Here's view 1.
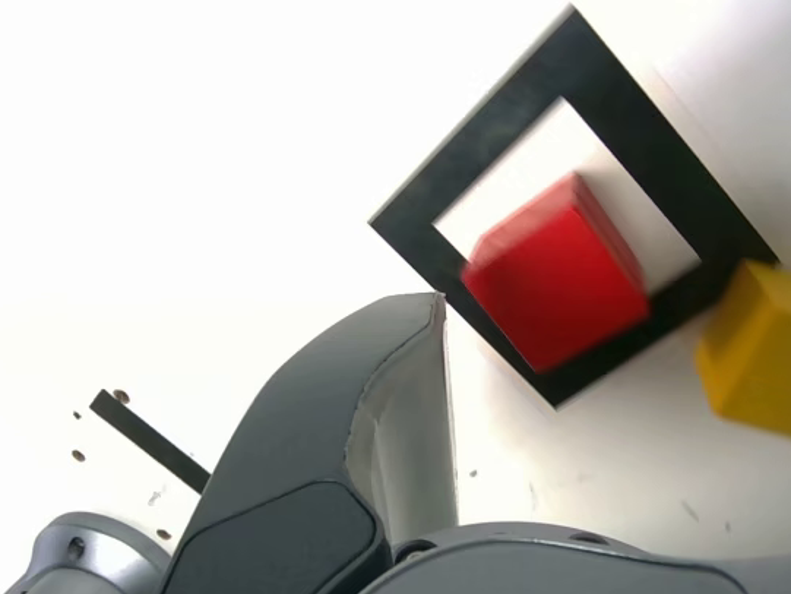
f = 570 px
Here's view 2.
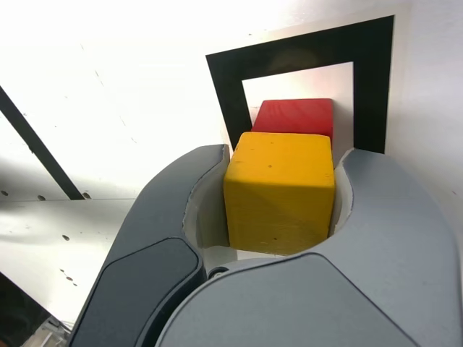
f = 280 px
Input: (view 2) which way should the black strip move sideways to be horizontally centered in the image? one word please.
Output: right
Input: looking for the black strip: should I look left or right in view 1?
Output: right
